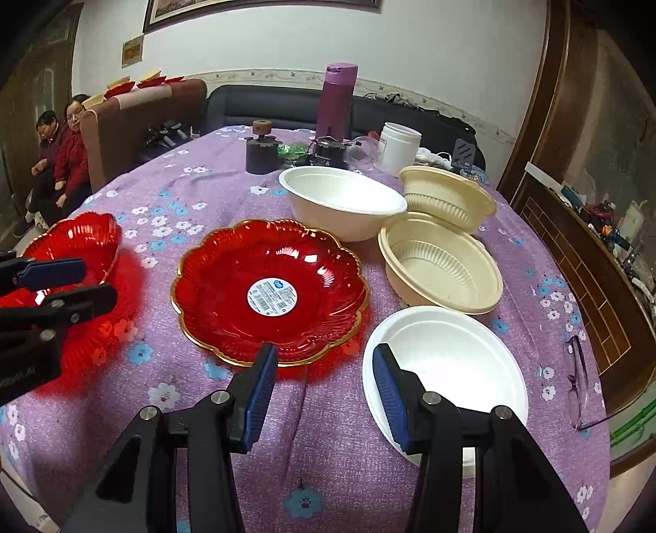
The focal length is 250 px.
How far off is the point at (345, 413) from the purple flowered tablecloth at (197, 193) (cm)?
The real-world distance between the purple flowered tablecloth at (197, 193) and the point at (345, 413) is approximately 34.6 cm.
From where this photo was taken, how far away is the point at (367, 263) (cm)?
The point at (367, 263) has a depth from the camera of 27.4 cm.
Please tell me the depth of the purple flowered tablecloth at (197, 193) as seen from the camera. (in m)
The estimated depth of the purple flowered tablecloth at (197, 193) from the camera is 0.325 m.
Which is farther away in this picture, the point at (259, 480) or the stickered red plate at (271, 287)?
Of the point at (259, 480) and the stickered red plate at (271, 287), the one with the larger depth is the stickered red plate at (271, 287).
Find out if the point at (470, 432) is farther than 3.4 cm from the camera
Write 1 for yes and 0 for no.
1
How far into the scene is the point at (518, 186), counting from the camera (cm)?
The z-distance from the camera to the point at (518, 186) is 114.3 cm.
